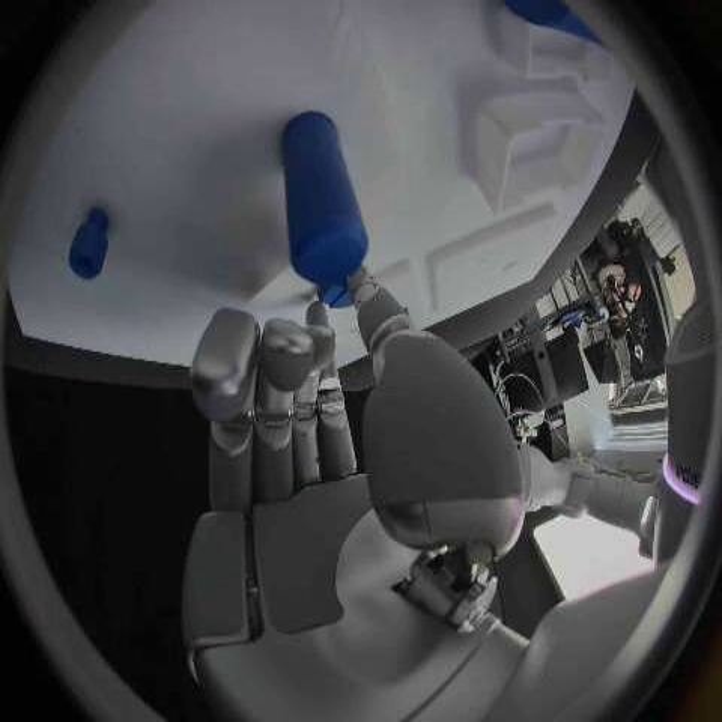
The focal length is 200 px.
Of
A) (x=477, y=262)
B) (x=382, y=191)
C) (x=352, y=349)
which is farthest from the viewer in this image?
(x=352, y=349)

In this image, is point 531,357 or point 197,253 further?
point 531,357

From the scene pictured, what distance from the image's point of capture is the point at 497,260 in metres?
0.15

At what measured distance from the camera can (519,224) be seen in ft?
0.36

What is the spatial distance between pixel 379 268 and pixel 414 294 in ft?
0.16

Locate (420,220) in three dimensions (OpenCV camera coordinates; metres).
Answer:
(0.038, -0.067, 0.106)

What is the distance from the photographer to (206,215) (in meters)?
0.06

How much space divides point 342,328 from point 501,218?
16.4cm

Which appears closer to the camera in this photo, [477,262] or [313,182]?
[313,182]

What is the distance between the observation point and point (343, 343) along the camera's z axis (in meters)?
0.25

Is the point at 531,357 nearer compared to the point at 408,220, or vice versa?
the point at 408,220

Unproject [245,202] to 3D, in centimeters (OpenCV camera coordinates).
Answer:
(-4.4, -5.1, 6.4)

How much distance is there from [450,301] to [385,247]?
0.13 m

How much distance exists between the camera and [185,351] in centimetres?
14.2

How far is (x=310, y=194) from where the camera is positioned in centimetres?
3.4

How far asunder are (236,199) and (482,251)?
0.529ft

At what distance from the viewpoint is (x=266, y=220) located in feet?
0.25

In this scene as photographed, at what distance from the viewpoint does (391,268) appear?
13.9 centimetres

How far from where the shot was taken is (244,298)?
0.12 m

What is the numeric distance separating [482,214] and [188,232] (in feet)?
0.55

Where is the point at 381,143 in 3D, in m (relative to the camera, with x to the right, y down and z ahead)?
(0.010, -0.068, 0.062)

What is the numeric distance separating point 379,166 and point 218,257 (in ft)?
0.28

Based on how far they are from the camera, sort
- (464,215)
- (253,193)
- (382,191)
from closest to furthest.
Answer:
1. (253,193)
2. (382,191)
3. (464,215)
